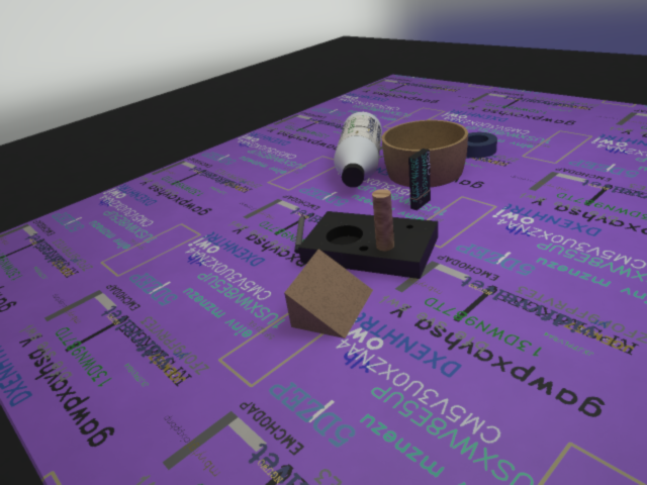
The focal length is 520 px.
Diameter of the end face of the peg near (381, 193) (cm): 1.9
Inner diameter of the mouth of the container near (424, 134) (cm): 10.9
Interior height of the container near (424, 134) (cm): 5.4
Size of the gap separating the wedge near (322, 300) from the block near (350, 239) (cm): 2.7
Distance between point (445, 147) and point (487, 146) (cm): 11.7
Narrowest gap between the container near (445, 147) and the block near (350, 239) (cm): 11.4
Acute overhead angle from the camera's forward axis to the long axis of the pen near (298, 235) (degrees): 6
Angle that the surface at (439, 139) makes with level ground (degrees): 84
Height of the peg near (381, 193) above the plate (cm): 6.3
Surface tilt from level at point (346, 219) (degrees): 0
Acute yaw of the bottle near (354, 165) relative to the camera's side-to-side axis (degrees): 82
